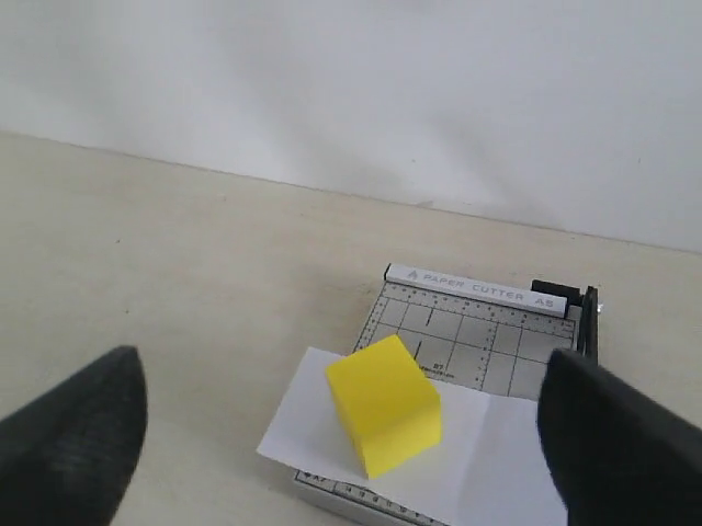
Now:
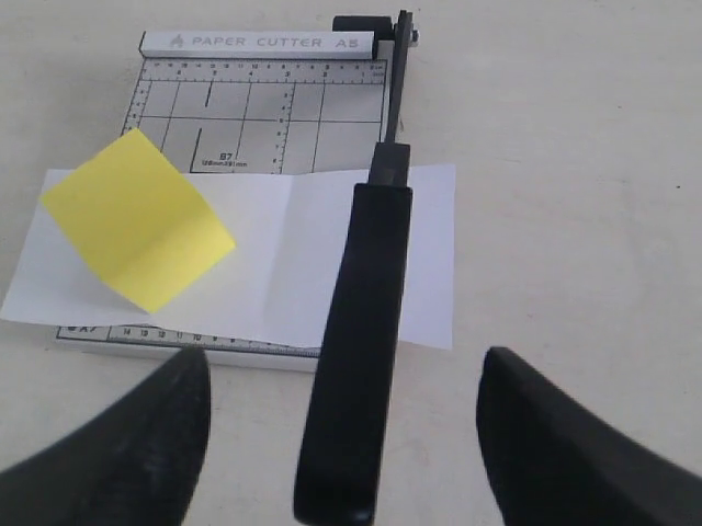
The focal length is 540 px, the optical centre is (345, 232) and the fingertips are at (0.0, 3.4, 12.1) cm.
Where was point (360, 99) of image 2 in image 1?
[551, 346]
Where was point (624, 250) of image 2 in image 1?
out of view
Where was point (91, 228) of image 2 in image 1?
[360, 399]
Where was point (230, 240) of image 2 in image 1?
[439, 435]
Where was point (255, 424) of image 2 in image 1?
out of view
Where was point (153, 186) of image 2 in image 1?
[404, 379]
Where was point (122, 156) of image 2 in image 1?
[385, 352]
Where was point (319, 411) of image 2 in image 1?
out of view
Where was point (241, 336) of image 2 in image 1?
[440, 519]
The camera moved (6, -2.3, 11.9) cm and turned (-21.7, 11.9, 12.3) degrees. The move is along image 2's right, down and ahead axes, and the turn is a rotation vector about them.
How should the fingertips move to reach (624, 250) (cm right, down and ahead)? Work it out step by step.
Same point in image 1: out of view, so can't triangulate
Depth by eye ~ 32.7 cm
Right of the camera ~ 16.7 cm
Down from the camera ~ 1.1 cm
From the fingertips = (right, down, depth) - fingertips = (16.7, 1.1, 32.7) - (0.0, 3.4, 12.1) = (16.7, -2.3, 20.6) cm
Between the fingers? no
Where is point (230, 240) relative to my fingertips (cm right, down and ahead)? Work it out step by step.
Same point in image 1: (439, 435)
Lens distortion: small
Without the rotation = (439, 435) rotated by (21.7, -11.9, -12.3) degrees = (340, 210)
Parallax in x = 340 - 230 = 110 px
Pixels from centre = 340 - 345 = -5 px
Depth = (focal length * move right - pixels from centre * move ahead) / parallax = (540 * 6 - (-5) * 11.9) / 110 = (3240 - (-59.5)) / 110 = 3299.5 / 110 = 30.0 cm
Right of the camera = (x - centre x) * depth / focal length = (230 - 345) * 30.0 / 540 = -6.4 cm
Down from the camera = (y - centre y) * depth / focal length = (240 - 232) * 30.0 / 540 = 0.4 cm
From the fingertips = (right, down, depth) - fingertips = (-6.4, 0.4, 30.0) - (0.0, 3.4, 12.1) = (-6.4, -3.0, 17.9) cm
Between the fingers? no
